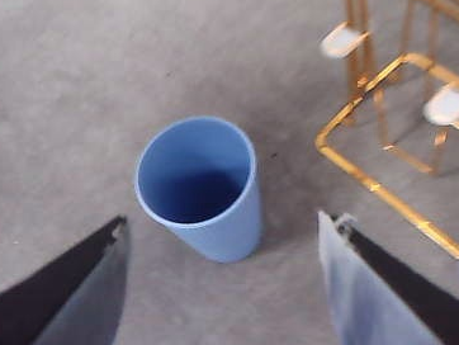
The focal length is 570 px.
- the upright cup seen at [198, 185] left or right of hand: left
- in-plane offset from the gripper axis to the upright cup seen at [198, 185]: 3.0 centimetres left, 14.1 centimetres down
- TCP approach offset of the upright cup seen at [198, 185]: 30.0 centimetres
